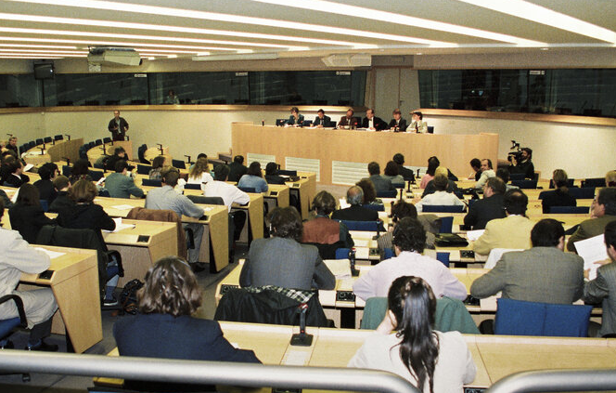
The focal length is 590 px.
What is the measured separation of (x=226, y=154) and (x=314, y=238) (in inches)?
535

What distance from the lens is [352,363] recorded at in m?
2.53

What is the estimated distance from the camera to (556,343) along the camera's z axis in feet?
10.6

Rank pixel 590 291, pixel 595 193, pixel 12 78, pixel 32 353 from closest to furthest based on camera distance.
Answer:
pixel 32 353, pixel 590 291, pixel 595 193, pixel 12 78

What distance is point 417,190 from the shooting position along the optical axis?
9.34 m

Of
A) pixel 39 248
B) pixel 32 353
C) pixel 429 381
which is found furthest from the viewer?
pixel 39 248

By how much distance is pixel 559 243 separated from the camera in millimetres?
4153

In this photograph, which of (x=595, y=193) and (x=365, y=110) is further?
(x=365, y=110)

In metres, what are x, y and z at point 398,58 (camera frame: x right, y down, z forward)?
(2.56, -3.89, 16.76)

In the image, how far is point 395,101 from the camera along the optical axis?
57.5 feet

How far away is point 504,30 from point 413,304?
756 cm

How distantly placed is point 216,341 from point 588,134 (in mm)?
13187

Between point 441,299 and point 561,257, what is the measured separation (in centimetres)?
106

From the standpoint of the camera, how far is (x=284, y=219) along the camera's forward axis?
435 cm

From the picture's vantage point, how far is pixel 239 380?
1.40m

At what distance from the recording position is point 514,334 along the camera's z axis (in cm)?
357

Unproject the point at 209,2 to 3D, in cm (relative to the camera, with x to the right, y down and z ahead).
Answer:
(-100, -195, 593)

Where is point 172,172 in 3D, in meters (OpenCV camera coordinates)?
(-1.71, -0.30, 7.35)

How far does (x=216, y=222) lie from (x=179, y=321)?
4751 millimetres

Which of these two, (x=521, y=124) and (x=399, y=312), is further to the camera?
(x=521, y=124)

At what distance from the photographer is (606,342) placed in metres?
3.27

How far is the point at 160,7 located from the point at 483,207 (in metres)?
4.17

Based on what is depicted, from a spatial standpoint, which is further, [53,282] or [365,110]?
[365,110]
